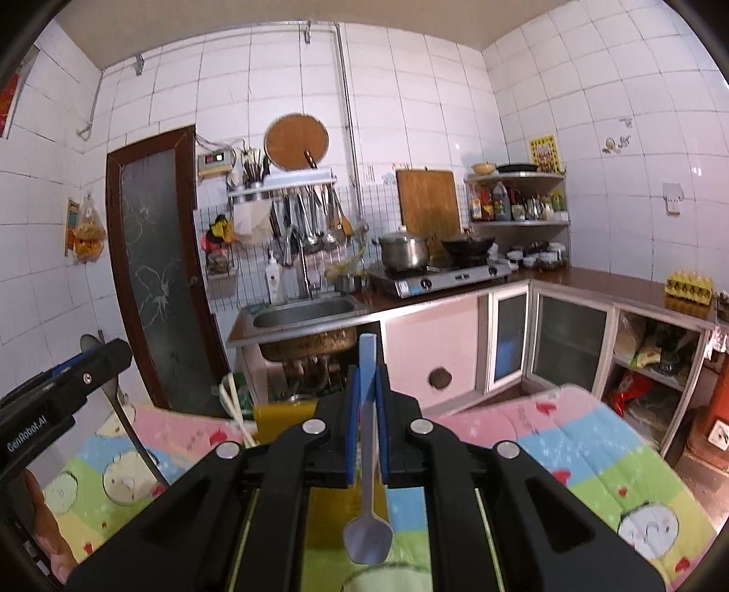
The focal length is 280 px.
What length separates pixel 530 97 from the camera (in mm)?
1448

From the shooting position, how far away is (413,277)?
4.176 feet

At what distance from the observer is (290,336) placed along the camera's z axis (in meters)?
1.017

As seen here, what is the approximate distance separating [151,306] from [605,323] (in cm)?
243.0

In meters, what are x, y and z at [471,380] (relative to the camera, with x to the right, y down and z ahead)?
(0.598, 0.462, 1.468)

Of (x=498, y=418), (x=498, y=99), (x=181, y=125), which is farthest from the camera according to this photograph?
(x=498, y=99)

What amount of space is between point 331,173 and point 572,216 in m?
1.625

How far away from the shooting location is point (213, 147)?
4.130ft

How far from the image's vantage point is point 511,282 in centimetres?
136.7

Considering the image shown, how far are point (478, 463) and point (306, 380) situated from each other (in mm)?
1542

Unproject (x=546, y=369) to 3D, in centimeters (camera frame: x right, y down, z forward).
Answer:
(105.8, 41.0, 135.8)

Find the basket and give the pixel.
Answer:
(283, 417)

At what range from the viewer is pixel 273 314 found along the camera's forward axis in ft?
4.193

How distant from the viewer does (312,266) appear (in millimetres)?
1536

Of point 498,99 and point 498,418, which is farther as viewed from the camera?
point 498,99

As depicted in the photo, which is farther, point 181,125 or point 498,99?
point 498,99

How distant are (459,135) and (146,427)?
7.512ft

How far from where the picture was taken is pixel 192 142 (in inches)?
47.62
